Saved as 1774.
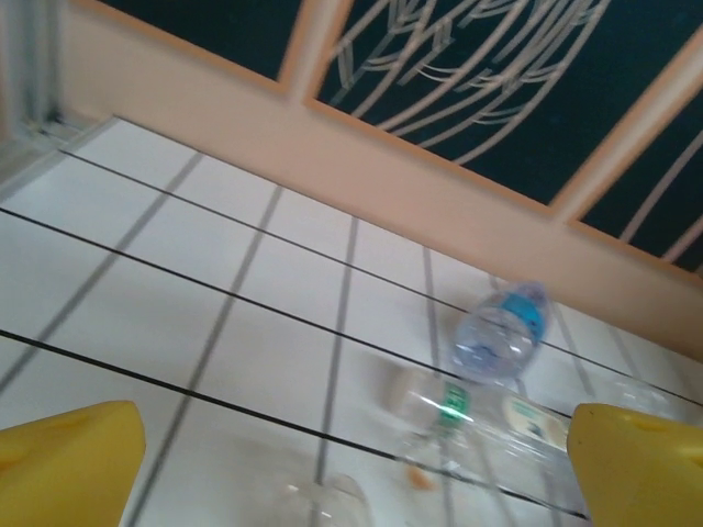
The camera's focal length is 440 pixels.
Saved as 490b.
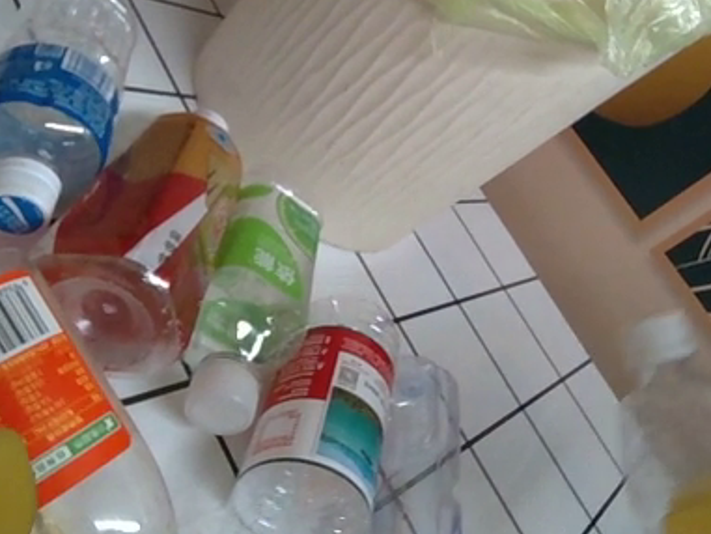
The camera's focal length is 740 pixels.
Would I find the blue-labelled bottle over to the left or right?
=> left
